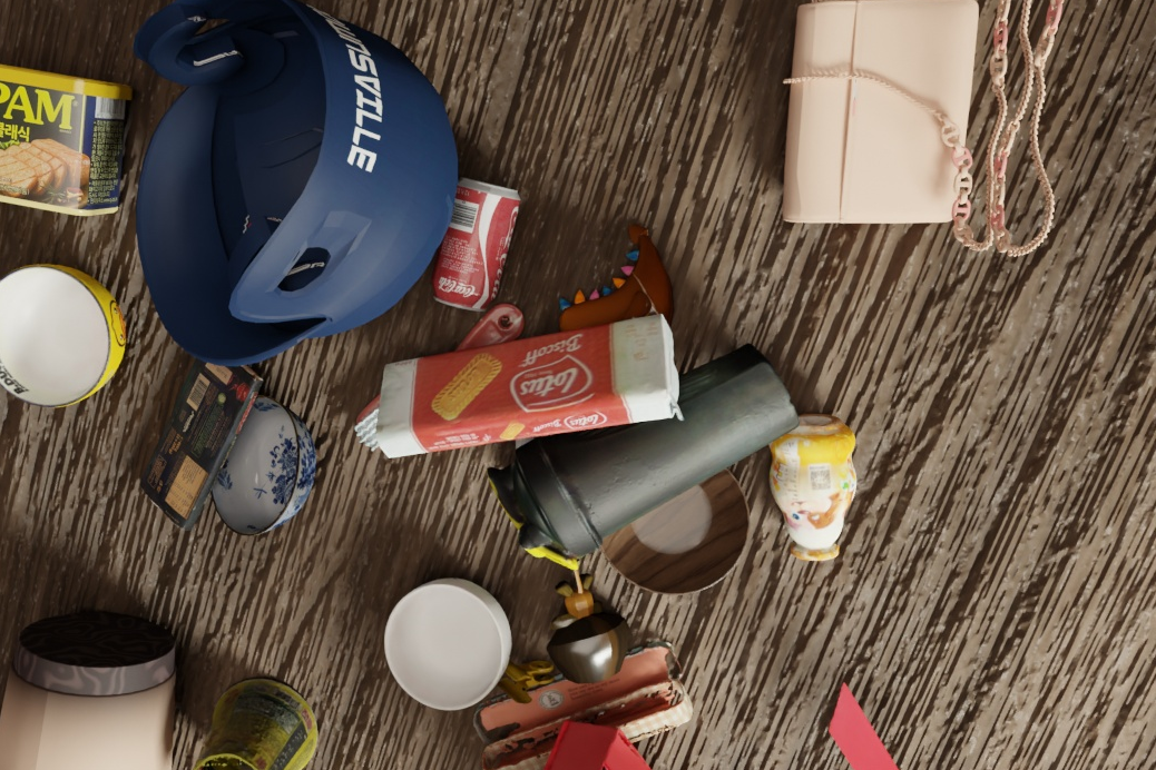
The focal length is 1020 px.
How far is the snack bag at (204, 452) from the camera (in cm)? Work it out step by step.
Endpoints: (248, 366), (172, 520)
Real size ≈ 14.5 cm
Size in the image = √((248 − 172)² + (520 − 366)²) = 172 px
Distance from the camera = focal length × real size ÷ size in the image = 1020 × 14.5 ÷ 172 = 86.0 cm
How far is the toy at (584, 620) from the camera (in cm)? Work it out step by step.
Endpoints: (577, 570), (577, 683)
Real size ≈ 9.3 cm
Size in the image = 683 − 570 = 113 px
Distance from the camera = focal length × real size ÷ size in the image = 1020 × 9.3 ÷ 113 = 83.9 cm
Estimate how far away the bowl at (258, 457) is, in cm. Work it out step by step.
Endpoints: (296, 415), (237, 533)
Real size ≈ 11.0 cm
Size in the image = √((296 − 237)² + (533 − 415)²) = 132 px
Distance from the camera = focal length × real size ÷ size in the image = 1020 × 11.0 ÷ 132 = 85.0 cm
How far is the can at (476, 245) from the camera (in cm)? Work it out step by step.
Endpoints: (492, 184), (457, 308)
Real size ≈ 10.1 cm
Size in the image = √((492 − 457)² + (308 − 184)²) = 129 px
Distance from the camera = focal length × real size ÷ size in the image = 1020 × 10.1 ÷ 129 = 79.9 cm
